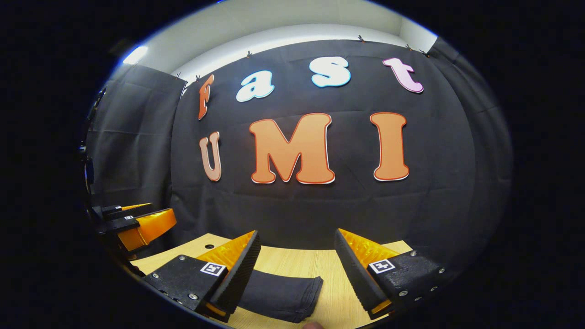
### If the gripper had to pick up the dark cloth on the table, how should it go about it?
It should pinch a fold or edge of the cloth between its jaws and lift slowly, since the fabric is soft and will droop.

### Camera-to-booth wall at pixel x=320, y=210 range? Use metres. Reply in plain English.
Around 0.58 m.

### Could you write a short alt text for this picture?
Fisheye view of a gripper's two jaws over a wooden table, facing a dark curtain with colourful letters spelling "Fast UMI".

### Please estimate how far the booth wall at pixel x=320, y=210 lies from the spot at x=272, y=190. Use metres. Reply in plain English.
Approximately 0.23 m.

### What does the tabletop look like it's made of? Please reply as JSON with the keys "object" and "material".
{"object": "tabletop", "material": "light wood or wood-look laminate"}

